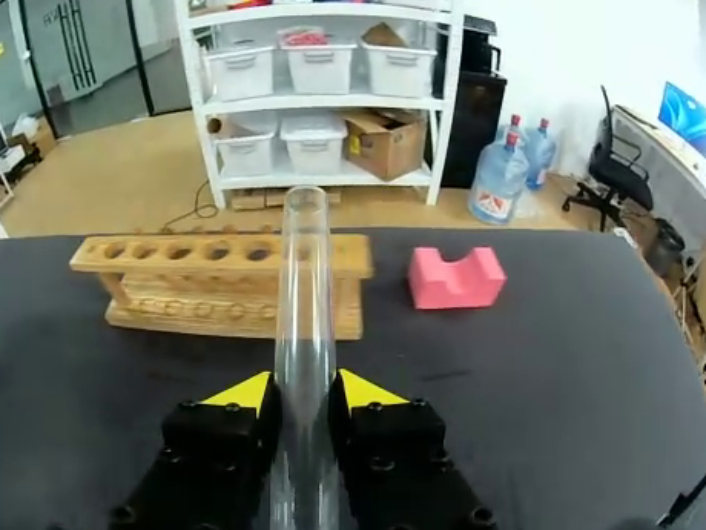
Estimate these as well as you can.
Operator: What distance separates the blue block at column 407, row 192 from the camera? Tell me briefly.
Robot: I don't see the blue block anywhere in the frame.
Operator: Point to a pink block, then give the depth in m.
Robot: column 455, row 277, 0.295 metres
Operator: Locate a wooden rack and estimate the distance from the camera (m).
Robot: column 218, row 284, 0.268 metres
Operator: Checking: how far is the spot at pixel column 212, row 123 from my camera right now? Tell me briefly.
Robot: I'd say 1.261 metres.
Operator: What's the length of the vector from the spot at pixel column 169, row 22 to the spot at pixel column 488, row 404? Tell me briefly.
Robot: Best guess: 3.468 metres.
